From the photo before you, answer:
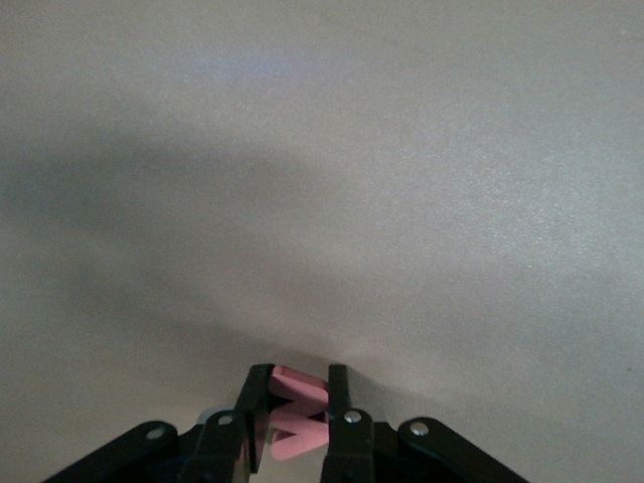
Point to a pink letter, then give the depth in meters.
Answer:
[292, 424], 0.146 meters

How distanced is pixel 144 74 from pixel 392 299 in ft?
0.420

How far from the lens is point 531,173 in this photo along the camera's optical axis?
14.6 centimetres

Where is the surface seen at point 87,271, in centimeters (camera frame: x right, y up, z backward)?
(-9.6, -1.1, -15.6)

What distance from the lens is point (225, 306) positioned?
0.512 feet

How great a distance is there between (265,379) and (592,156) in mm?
149

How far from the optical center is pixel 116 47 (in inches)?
5.70

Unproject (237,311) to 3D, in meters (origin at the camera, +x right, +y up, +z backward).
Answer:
(-0.035, -0.027, -0.156)

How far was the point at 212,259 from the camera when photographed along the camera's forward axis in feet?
0.505

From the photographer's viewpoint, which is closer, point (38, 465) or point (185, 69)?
point (185, 69)

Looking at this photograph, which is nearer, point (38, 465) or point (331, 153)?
point (331, 153)

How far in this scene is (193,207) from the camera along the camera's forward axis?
15.2 cm

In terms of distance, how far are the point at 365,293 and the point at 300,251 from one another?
3.1cm

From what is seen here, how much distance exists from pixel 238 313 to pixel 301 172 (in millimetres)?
61

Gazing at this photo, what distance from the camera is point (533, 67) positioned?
0.463 ft

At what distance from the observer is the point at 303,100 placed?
0.145 metres

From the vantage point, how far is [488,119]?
0.471 ft
